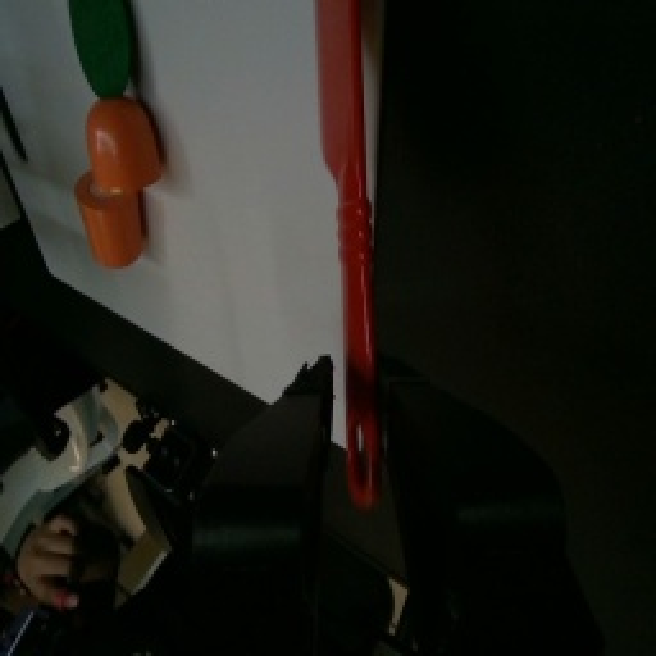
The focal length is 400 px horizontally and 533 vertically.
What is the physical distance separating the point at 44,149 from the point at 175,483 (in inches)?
9.90

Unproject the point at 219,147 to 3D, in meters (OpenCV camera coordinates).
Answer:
(-0.064, -0.076, 0.229)

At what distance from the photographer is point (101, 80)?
0.710 ft

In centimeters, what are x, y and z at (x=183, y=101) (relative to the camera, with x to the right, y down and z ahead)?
(-8.5, -9.7, 23.0)

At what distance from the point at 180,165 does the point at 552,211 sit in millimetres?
211

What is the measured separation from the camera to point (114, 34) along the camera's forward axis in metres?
0.207

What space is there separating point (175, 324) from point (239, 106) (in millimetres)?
180

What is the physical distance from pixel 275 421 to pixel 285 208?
0.141 m

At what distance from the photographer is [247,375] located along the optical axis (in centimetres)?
31.3

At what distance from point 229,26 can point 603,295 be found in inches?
7.35

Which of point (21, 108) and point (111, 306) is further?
point (111, 306)

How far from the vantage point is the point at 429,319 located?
20.0 cm

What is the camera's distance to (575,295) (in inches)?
6.19

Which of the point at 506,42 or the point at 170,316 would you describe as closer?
the point at 506,42

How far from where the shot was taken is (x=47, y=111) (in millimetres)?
317

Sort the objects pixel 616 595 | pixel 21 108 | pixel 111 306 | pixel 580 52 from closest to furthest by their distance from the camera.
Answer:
pixel 580 52 < pixel 616 595 < pixel 21 108 < pixel 111 306

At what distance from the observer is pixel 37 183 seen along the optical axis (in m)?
0.379

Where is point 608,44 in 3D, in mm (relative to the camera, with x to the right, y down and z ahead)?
(85, -64, 122)

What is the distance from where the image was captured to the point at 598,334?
0.521ft

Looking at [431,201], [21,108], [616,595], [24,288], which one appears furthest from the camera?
[24,288]

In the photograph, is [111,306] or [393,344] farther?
[111,306]

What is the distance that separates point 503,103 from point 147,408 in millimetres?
416

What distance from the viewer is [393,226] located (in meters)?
0.189
